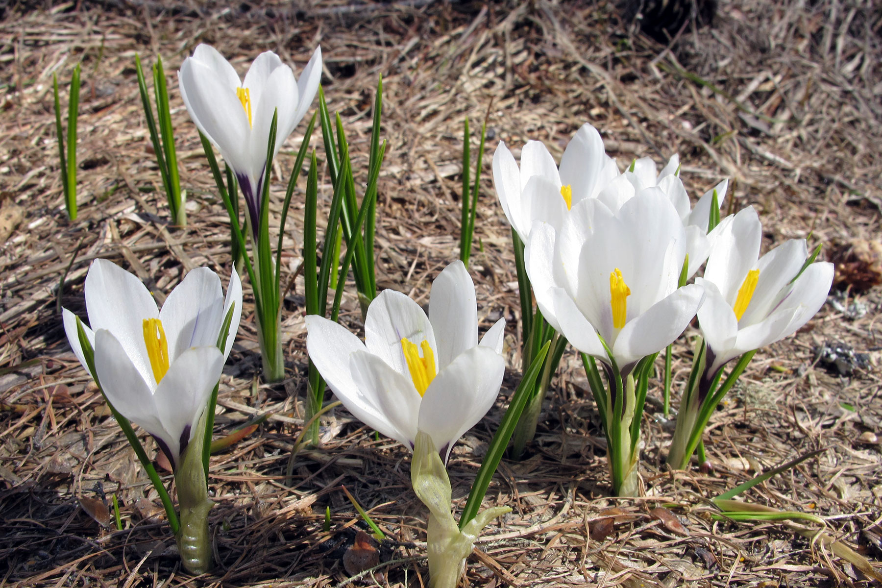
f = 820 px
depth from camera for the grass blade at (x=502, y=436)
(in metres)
Maybe 0.181 metres.
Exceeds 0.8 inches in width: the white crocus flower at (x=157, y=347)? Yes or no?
yes
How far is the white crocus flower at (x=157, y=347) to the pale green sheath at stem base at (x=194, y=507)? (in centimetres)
roughly 3.9 centimetres
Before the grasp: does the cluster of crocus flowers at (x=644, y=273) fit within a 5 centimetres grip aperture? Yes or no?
no
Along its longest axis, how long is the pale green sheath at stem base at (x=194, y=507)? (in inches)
Estimated 1.4 inches.
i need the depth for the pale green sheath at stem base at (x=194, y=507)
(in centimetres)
Estimated at 18.7 centimetres.
